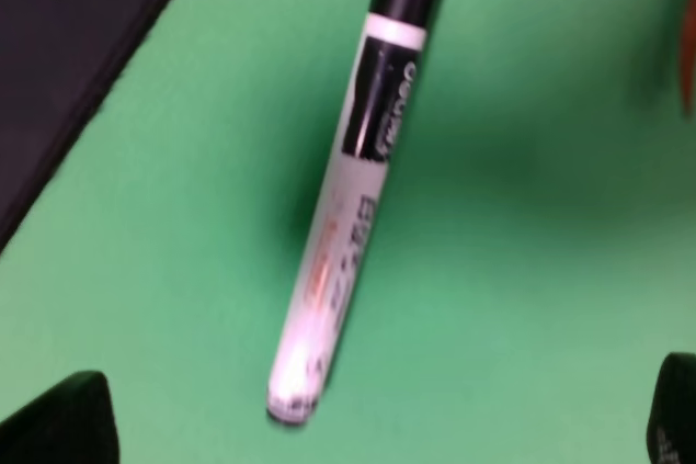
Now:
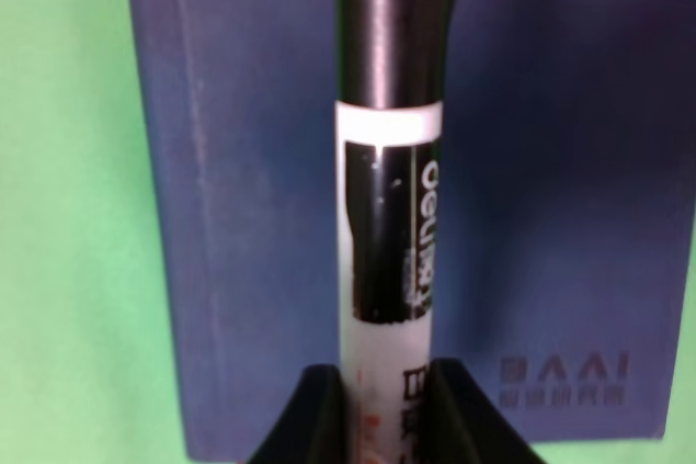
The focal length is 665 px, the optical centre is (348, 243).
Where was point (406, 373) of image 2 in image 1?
moved
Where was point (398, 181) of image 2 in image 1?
moved
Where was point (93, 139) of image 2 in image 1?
out of view
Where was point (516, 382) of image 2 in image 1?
out of view
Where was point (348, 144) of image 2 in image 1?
moved
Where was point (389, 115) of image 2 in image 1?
moved
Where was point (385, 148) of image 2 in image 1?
moved
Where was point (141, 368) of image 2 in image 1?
out of view
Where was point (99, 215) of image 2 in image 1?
out of view
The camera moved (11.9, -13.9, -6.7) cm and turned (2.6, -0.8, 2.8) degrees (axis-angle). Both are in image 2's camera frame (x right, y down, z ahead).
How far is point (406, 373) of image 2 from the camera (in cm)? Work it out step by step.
In image 1: it moved, so can't triangulate
Depth by eye ~ 10.6 cm
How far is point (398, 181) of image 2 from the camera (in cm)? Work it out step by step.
In image 1: it moved, so can't triangulate
Depth by eye ~ 9.4 cm
